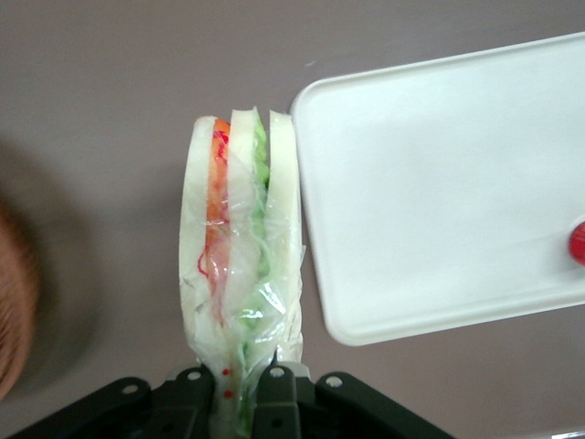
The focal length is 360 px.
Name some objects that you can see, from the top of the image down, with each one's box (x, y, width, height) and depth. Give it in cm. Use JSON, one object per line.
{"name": "white rectangular tray", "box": [292, 33, 293, 312], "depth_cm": 34.6}
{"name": "brown woven basket", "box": [0, 204, 38, 196], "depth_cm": 29.6}

